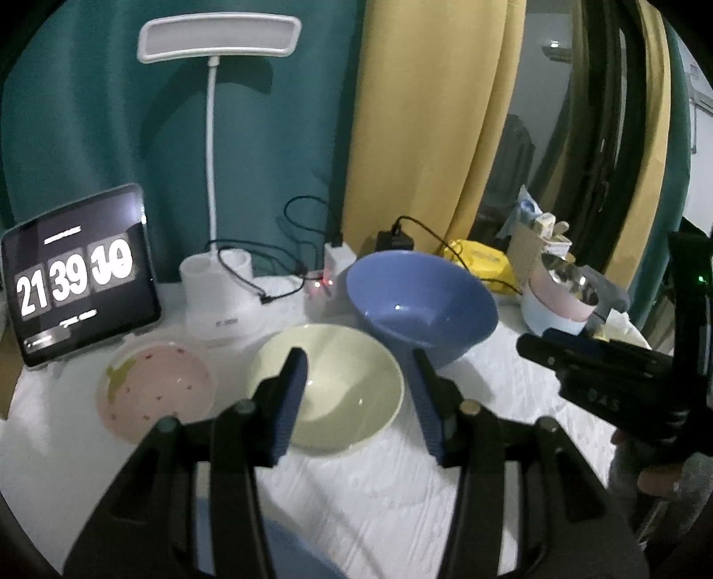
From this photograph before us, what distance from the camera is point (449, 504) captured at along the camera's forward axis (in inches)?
6.52

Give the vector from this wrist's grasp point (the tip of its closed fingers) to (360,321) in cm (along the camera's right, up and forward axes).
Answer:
(0.6, 0.4, 11.5)

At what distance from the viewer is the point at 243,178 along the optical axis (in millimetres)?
294

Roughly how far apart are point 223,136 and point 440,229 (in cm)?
34.7

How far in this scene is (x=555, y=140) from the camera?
873 mm

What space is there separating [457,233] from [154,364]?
0.467 metres

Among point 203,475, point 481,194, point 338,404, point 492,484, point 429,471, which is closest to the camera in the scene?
point 492,484

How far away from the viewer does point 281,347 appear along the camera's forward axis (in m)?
0.225

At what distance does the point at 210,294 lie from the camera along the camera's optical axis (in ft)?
0.958

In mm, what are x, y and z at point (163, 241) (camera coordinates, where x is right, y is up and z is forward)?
(-272, 66, 318)

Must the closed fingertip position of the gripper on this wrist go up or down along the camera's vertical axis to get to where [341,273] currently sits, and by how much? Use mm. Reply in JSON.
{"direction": "up", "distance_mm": 51}

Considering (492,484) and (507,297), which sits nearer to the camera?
(492,484)

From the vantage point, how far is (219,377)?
0.818 ft

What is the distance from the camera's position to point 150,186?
0.271m

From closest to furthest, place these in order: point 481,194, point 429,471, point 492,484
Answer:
point 492,484 < point 429,471 < point 481,194

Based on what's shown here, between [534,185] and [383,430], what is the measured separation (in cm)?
139.0

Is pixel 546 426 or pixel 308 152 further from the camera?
pixel 308 152

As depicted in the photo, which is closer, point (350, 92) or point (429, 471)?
point (429, 471)

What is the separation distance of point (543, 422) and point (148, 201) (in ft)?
1.429

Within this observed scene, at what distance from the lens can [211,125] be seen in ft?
0.702

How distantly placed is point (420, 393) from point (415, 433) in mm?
167

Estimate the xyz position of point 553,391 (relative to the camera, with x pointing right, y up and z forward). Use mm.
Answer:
(257, -135, 265)

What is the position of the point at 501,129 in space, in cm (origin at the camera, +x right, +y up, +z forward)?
(22.0, 23.6, 31.4)

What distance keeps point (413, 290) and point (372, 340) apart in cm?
13.3

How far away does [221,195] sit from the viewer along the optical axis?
11.38 inches

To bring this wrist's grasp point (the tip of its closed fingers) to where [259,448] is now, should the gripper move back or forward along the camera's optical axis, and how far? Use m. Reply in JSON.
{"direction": "back", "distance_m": 0.068}

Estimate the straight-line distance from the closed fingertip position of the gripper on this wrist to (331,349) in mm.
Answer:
121
